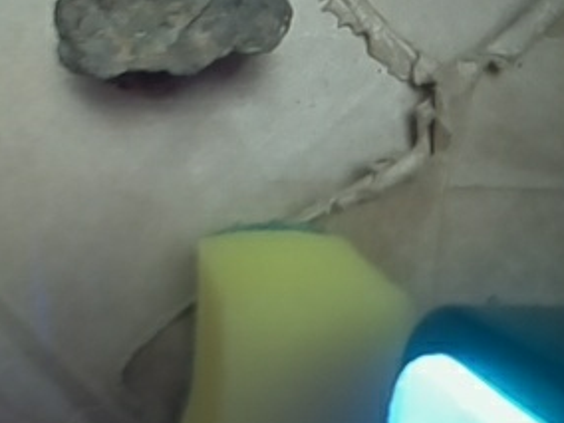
How far would I have to move to get from the surface at 433,136 to the surface at 159,157 in a straight line?
A: 162 mm
B: 50 mm
C: 90 mm
D: 293 mm
=> B
For this image, determine the depth of the surface at 195,213.
A: 67 mm
B: 125 mm
=> B
At what distance from the camera does the surface at 140,82 appear?
A: 181 mm
B: 273 mm
C: 120 mm
=> C
Estimate the camera's range to the surface at 159,157.
A: 279 mm
B: 422 mm
C: 123 mm
D: 185 mm
=> C
Estimate how far from the lens the surface at 92,149 is.
A: 382 mm
B: 120 mm
C: 214 mm
D: 68 mm
=> B
Determine the distance from the surface at 326,141 to the surface at 195,213.
A: 49 mm
B: 9 mm
C: 16 mm
D: 28 mm
=> D
